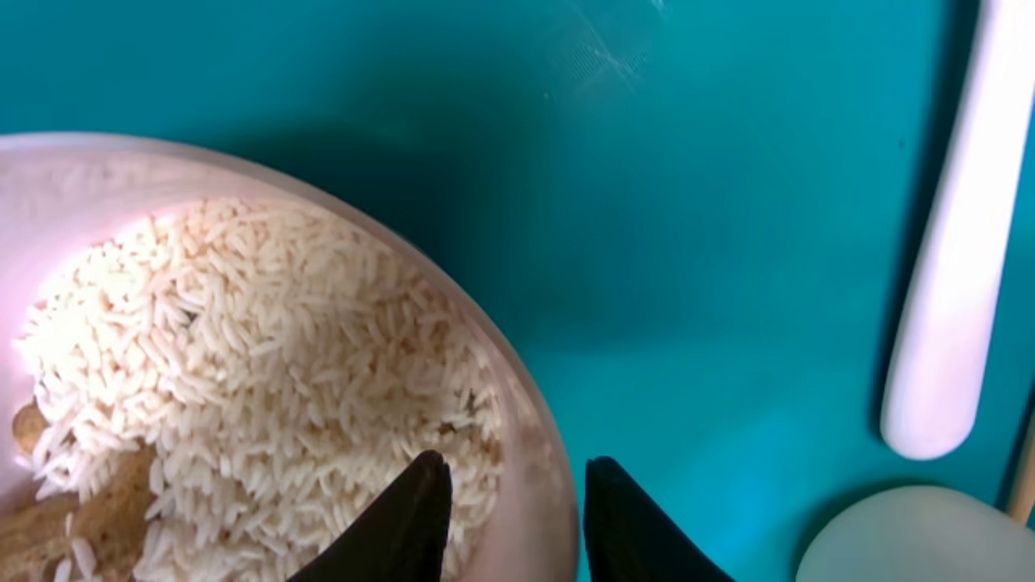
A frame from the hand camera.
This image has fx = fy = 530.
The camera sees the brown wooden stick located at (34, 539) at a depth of 3.8 inches.
